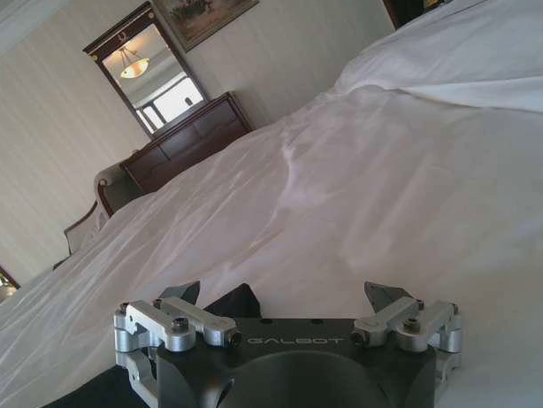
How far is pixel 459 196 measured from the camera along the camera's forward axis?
243mm

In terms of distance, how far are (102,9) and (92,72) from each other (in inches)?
21.63

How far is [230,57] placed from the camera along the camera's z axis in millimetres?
3214

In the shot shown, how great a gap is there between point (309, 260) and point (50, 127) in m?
3.869

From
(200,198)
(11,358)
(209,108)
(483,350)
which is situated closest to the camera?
(483,350)

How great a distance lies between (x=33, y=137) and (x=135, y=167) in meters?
1.265

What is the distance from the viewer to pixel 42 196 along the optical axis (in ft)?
11.755

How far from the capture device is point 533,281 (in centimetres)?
16.2

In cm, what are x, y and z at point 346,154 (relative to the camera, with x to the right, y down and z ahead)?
(10.1, -6.6, 47.0)

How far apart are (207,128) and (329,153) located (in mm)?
2576

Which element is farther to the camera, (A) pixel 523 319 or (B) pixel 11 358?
(B) pixel 11 358

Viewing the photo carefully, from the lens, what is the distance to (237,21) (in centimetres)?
311.8

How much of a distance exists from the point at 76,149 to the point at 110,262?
3.257 m

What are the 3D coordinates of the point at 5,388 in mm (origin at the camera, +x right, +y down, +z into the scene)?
(-301, 209, 383)

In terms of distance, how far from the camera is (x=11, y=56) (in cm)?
315.9

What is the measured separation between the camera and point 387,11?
303.5 cm

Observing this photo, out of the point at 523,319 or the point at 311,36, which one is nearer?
the point at 523,319

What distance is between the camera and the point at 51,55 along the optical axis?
3168 millimetres

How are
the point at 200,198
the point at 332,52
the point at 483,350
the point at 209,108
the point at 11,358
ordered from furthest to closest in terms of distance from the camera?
the point at 332,52, the point at 209,108, the point at 200,198, the point at 11,358, the point at 483,350

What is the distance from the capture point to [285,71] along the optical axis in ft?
10.690

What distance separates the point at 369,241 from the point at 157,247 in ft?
1.456

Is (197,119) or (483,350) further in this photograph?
(197,119)

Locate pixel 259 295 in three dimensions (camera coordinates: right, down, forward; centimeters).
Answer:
(-1.0, 7.8, 29.3)
